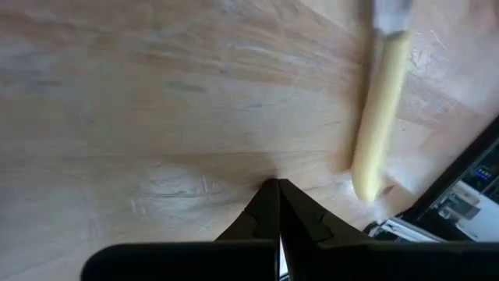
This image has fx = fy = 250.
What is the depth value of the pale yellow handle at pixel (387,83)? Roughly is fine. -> 0.10m.
